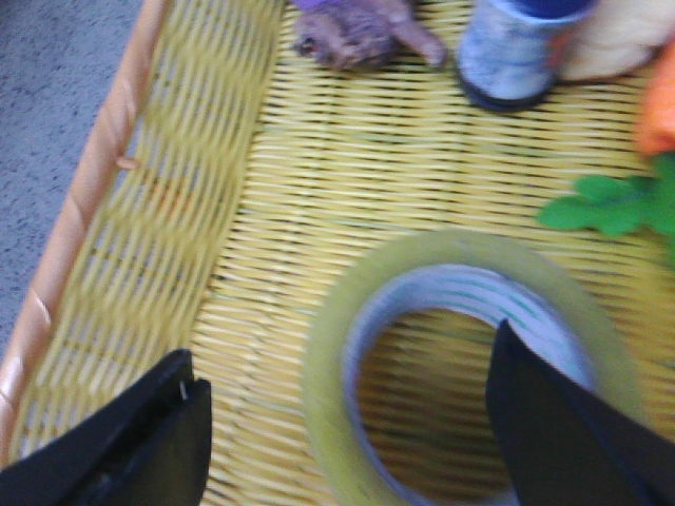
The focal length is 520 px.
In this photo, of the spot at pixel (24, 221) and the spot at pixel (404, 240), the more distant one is the spot at pixel (24, 221).
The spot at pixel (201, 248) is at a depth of 253 millimetres.
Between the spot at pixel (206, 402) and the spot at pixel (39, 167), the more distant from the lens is the spot at pixel (39, 167).
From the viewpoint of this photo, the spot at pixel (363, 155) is 275 millimetres away.
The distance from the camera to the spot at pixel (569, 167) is 260 millimetres.
